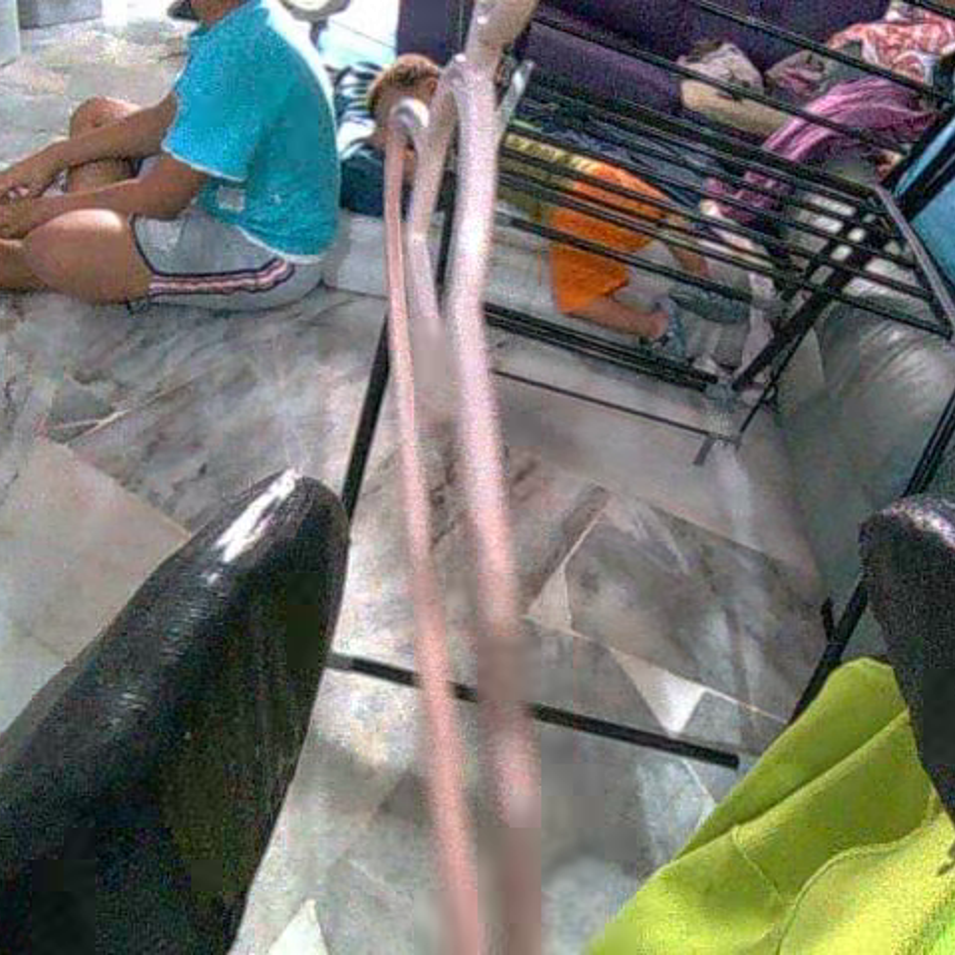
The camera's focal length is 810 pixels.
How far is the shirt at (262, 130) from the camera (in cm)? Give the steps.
Real size ~ 22.5 cm
Edges: (170, 130), (335, 130)
Size in pixels = 335 - 170 = 165 px
Distance from the camera = focal length * real size / size in pixels = 810 * 22.5 / 165 = 110.5 cm
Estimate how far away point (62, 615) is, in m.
0.85
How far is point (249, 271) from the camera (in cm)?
121.9
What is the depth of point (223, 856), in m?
0.07
